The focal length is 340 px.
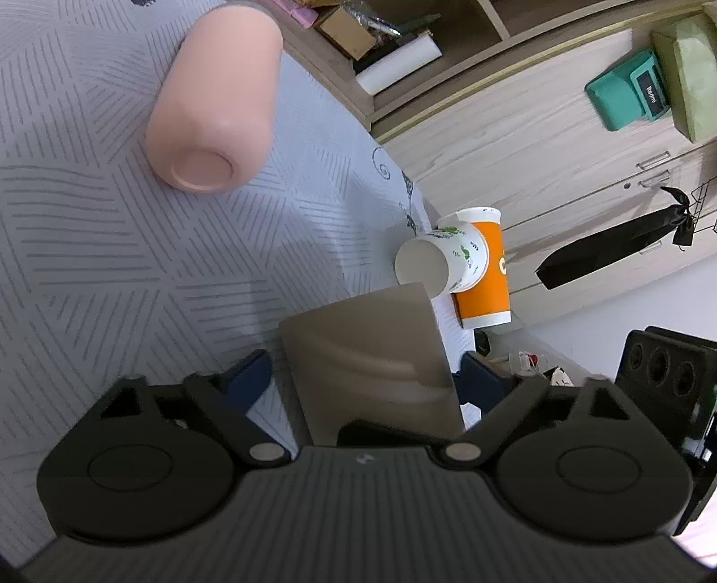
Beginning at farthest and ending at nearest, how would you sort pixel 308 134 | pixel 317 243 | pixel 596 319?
pixel 596 319 > pixel 308 134 > pixel 317 243

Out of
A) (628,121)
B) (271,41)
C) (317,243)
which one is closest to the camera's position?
(271,41)

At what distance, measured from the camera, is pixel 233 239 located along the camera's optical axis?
0.534 ft

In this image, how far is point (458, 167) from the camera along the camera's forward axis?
631 mm

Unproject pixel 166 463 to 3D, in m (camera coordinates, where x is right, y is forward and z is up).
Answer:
(-0.039, 0.050, -0.037)

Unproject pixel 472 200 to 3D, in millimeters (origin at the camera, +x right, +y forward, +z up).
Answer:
(245, 707, 167)

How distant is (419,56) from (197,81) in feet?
1.914

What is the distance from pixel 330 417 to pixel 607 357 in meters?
1.377

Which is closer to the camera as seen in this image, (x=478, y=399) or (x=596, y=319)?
(x=478, y=399)

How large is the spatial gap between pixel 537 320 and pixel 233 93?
1439 millimetres

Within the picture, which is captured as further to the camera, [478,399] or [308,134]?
[308,134]

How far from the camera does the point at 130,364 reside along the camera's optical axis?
101mm

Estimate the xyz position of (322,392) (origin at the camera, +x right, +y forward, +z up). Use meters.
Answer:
(-0.019, 0.147, -0.054)

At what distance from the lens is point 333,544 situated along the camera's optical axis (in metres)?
0.037

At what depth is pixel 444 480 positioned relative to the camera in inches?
2.01

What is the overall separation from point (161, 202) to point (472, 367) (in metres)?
0.160

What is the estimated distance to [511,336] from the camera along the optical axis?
1.373 m

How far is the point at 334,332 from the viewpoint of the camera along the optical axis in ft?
0.486

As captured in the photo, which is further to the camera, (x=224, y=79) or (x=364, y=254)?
(x=364, y=254)

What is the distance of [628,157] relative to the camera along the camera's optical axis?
0.530m

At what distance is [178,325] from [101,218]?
5.7cm

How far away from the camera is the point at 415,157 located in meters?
0.620
